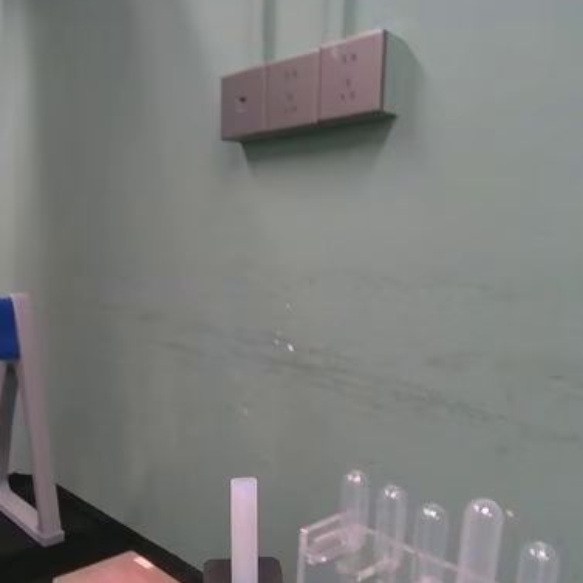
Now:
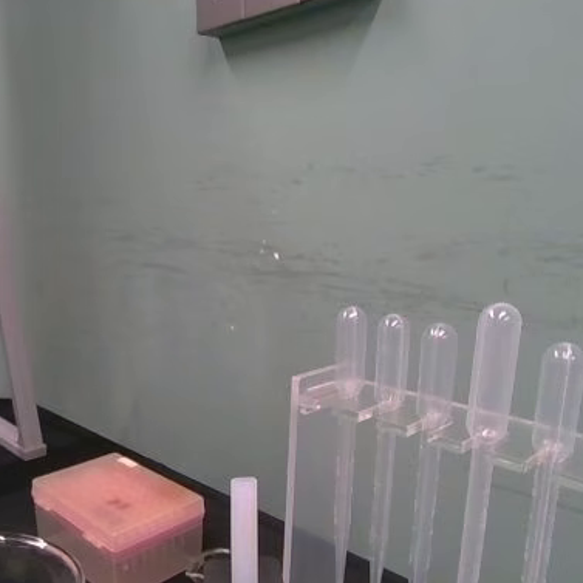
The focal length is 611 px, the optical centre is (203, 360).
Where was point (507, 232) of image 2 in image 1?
[510, 347]
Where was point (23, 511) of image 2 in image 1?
out of view
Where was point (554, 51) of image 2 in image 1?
[552, 188]
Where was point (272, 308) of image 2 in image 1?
[285, 397]
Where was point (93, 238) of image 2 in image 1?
[115, 315]
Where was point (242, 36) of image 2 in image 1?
[263, 144]
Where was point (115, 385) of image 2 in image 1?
[129, 457]
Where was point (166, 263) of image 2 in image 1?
[184, 345]
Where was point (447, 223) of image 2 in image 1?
[453, 333]
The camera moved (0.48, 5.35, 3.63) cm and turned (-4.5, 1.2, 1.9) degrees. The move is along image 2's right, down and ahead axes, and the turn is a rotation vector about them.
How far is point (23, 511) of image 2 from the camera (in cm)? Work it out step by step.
In image 1: out of view, so can't triangulate
Depth by eye ≈ 54.1 cm
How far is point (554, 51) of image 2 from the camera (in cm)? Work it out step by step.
In image 1: (552, 188)
Lens distortion: small
Without the rotation = (552, 188) rotated by (4.5, -1.2, -1.9) degrees = (537, 126)
Disparity in y = 126 − 51 = 75 px
Pixels from centre = 126 − 360 = -234 px
Depth = (focal length × move down − pixels from centre × move ahead) / disparity = (611 × 5.35 − (-234) × 3.63) / 75 = (3268.85 − (-849.42)) / 75 = 4118.27 / 75 = 54.9 cm
